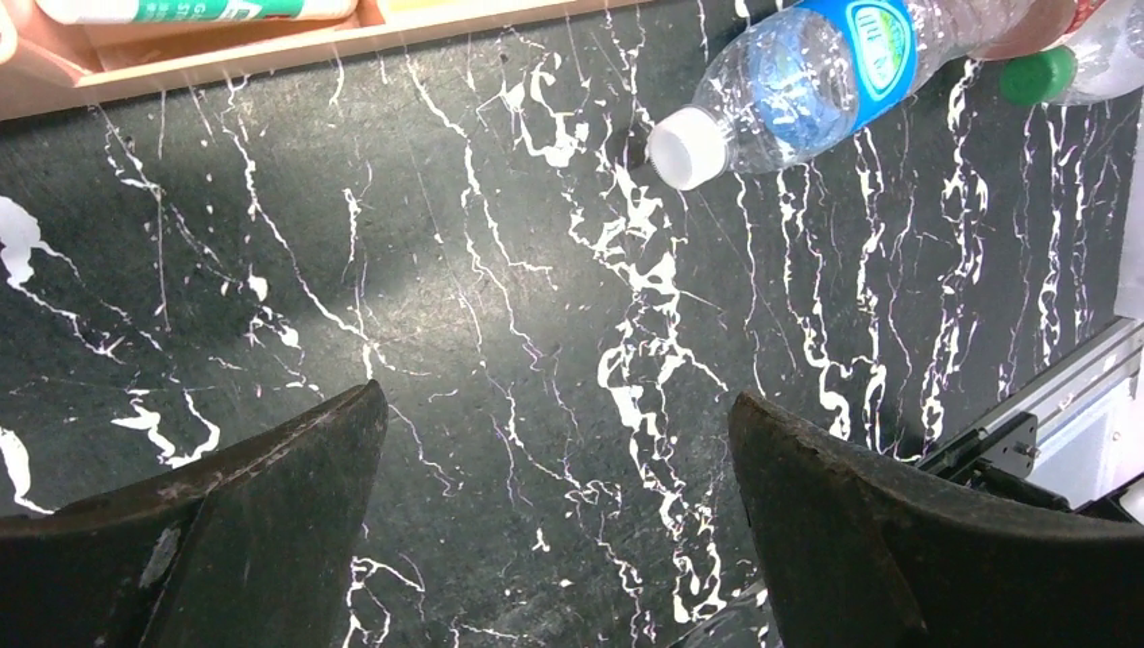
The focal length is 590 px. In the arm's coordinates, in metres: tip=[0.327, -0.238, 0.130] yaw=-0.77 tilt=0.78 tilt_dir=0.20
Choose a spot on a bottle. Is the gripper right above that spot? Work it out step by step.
Bottle: pixel (1082, 73)
Going straight down, the gripper lands at: (428, 314)
Gap right in the picture: about 0.382 m
Gap up in the picture: about 0.116 m
Picture right, in the arm's axes = (cos(yaw), sin(yaw)) = (cos(-0.77), sin(-0.77)) = (0.718, -0.696)
Picture up, in the arm's axes = (-sin(yaw), cos(yaw)) = (0.696, 0.718)
Move = gap right * picture right + gap up * picture up = 0.382 * (0.718, -0.696) + 0.116 * (0.696, 0.718) = (0.355, -0.183) m
Target = tip + move = (0.327, -0.238) + (0.355, -0.183) = (0.682, -0.421) m
Length of the move = sqrt(0.355^2 + (-0.183)^2) = 0.399 m
Lined up (within 0.02 m)? 0.399 >= 0.02, so no
